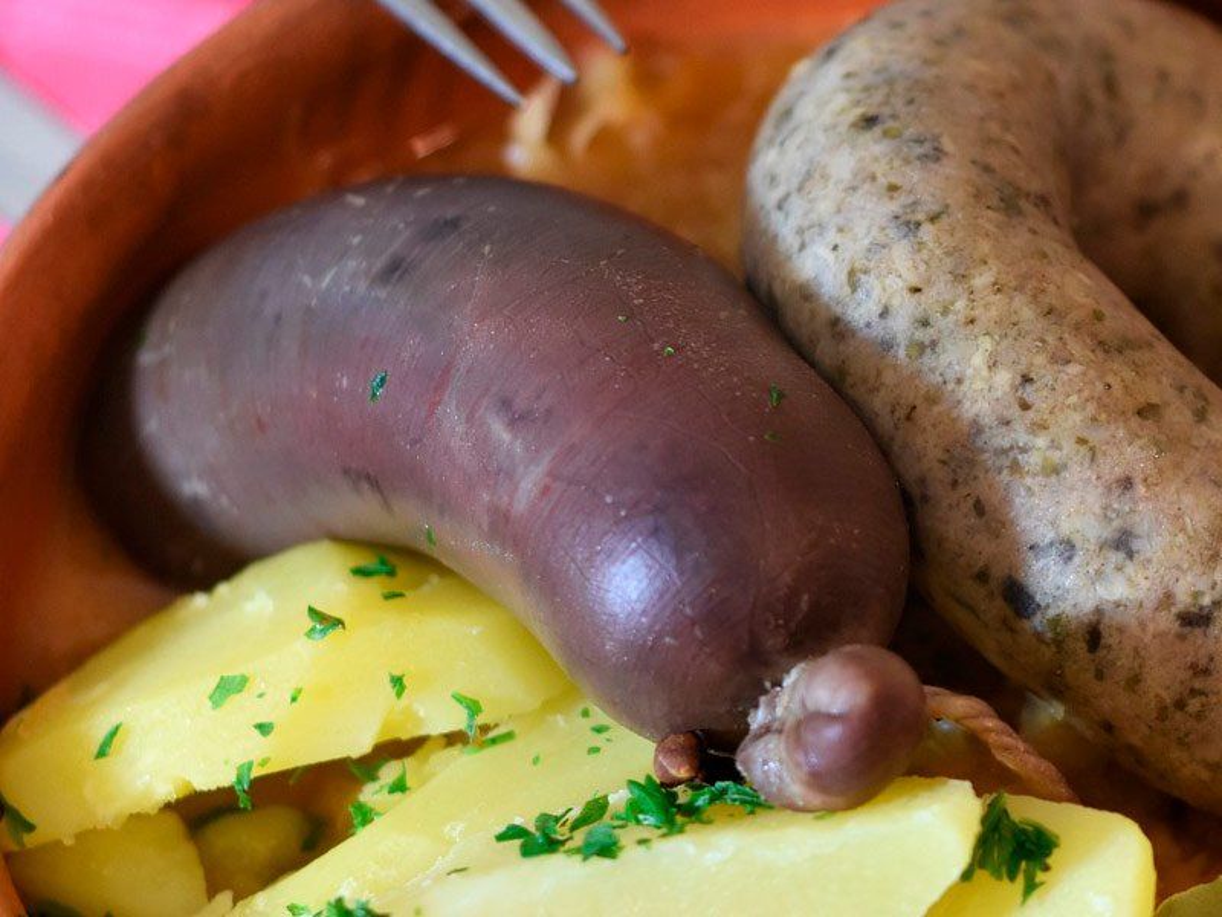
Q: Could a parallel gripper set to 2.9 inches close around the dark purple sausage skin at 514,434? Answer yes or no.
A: yes
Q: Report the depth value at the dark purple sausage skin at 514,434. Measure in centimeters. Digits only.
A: 23.8
